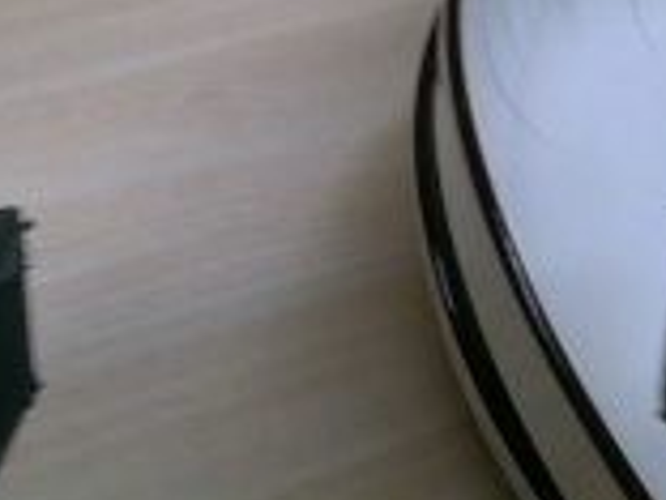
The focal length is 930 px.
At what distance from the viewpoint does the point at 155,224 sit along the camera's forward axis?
159mm

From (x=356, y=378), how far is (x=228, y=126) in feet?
0.174

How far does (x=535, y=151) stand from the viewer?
17.3 centimetres

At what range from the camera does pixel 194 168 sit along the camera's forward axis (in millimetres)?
167

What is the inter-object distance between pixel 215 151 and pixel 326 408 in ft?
0.168

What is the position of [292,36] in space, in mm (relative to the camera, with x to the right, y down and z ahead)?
(-9, -44, 189)

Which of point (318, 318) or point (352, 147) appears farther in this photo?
point (352, 147)

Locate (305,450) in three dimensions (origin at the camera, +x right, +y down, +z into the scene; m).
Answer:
(-0.005, 0.032, 0.148)

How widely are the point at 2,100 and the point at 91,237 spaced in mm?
31

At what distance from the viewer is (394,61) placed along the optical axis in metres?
0.194

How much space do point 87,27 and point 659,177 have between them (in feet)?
0.381

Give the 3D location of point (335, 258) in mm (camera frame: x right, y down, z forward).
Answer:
(0, 1, 167)

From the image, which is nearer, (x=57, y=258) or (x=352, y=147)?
(x=57, y=258)

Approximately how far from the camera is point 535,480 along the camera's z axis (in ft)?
0.398

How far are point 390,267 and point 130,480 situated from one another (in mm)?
61

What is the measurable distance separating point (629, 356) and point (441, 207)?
0.190 feet

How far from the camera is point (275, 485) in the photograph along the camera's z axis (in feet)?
0.473

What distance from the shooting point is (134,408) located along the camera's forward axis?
0.469 feet

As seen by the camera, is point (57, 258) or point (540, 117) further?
point (540, 117)

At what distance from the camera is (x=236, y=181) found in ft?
0.551

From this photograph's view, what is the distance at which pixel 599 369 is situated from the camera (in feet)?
0.531
